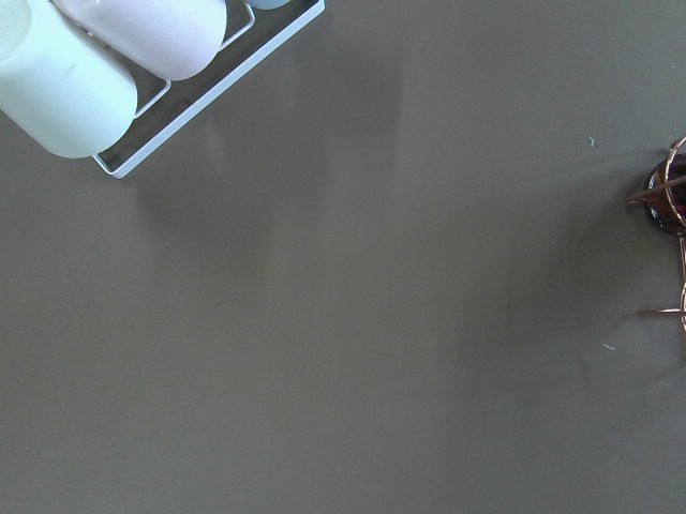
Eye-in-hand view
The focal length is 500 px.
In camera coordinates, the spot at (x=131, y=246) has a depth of 40.5 cm.
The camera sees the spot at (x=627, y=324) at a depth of 38.9 cm.
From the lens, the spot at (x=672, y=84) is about 40.7 cm away.
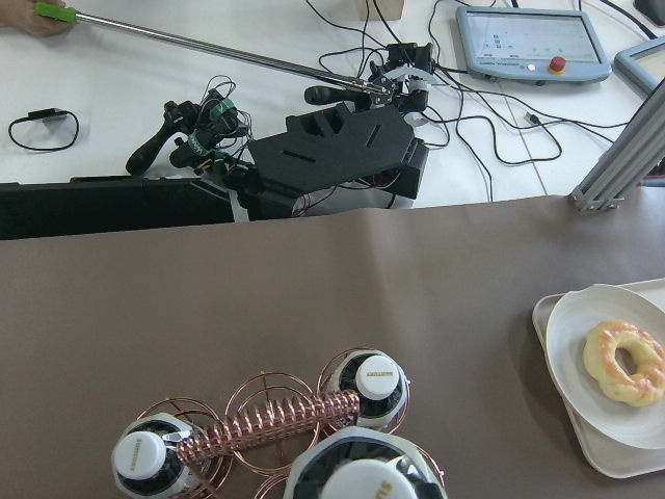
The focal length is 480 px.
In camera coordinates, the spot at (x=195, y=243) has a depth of 64.6 cm.
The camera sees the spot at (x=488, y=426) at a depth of 55.0 cm.
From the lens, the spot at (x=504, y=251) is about 66.7 cm away.
